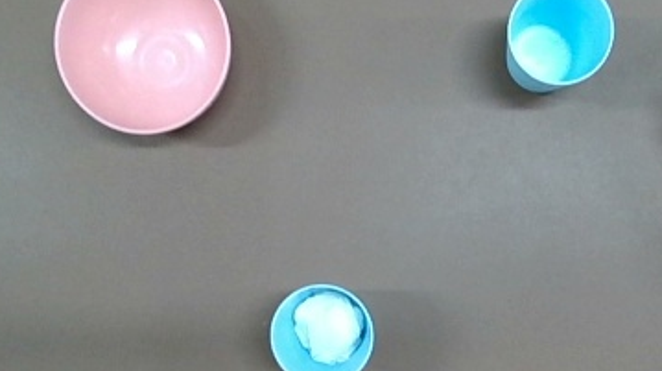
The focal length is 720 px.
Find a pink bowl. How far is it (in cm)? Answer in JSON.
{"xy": [142, 39], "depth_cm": 56.9}
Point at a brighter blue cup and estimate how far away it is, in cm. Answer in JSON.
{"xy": [561, 21], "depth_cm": 56.5}
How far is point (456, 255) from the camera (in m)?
0.602
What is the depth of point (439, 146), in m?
0.594
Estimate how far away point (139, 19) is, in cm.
56.4
